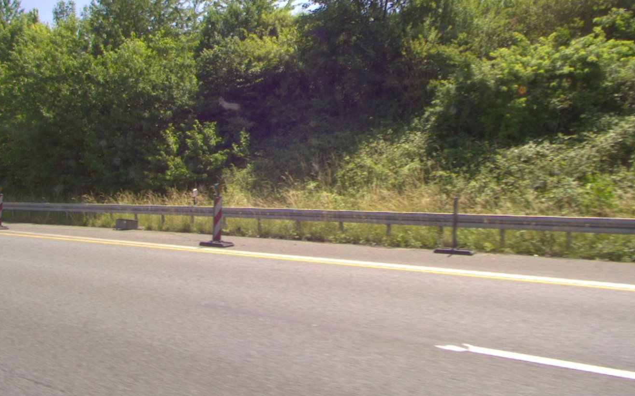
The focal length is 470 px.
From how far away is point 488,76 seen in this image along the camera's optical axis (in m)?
16.1

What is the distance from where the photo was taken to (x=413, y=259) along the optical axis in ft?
32.8

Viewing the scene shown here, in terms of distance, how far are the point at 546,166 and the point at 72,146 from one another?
20.4 m

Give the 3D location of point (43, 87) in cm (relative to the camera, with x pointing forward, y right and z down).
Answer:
(2329, -1418, -552)

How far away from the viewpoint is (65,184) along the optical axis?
23.5 m

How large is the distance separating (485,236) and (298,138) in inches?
436

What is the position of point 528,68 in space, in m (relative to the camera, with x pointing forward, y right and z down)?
(16.54, 7.03, -4.20)

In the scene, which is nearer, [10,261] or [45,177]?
[10,261]

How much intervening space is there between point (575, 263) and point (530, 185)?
460 centimetres

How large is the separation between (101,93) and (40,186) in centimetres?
758

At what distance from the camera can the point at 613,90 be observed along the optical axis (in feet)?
51.6

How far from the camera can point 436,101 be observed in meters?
17.9

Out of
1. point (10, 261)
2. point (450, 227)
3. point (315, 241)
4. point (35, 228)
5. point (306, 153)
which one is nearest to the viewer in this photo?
point (10, 261)

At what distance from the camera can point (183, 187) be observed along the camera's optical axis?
63.3ft

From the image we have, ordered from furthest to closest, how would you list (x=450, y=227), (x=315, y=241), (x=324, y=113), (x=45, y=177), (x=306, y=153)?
1. (x=45, y=177)
2. (x=324, y=113)
3. (x=306, y=153)
4. (x=315, y=241)
5. (x=450, y=227)

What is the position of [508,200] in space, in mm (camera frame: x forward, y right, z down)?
(13655, 5227, 58)

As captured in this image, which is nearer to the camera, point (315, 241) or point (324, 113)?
point (315, 241)

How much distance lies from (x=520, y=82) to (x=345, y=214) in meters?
7.88

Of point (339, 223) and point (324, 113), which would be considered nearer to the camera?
point (339, 223)

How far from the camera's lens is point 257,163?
19.8 metres

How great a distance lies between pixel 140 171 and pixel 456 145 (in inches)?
502

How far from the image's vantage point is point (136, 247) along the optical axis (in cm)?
1117

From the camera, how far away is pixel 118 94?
67.6 ft
